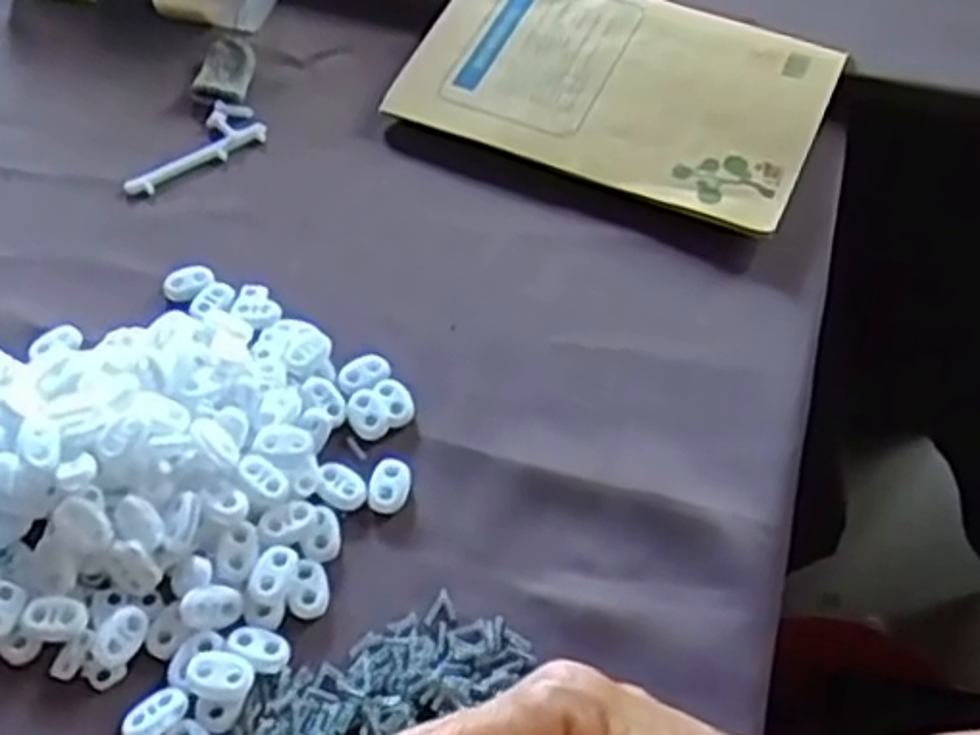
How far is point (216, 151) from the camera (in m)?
0.561
